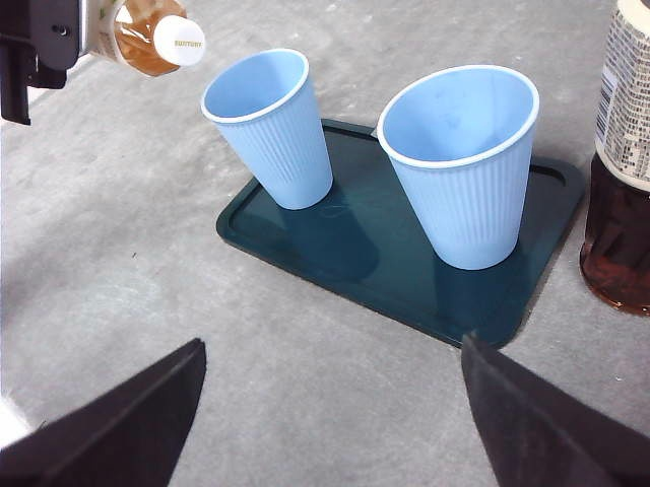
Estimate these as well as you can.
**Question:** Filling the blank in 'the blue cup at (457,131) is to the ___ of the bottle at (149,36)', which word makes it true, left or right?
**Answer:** right

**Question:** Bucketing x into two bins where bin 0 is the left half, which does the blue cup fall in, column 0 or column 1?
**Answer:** column 1

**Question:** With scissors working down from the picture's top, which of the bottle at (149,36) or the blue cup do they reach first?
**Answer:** the bottle

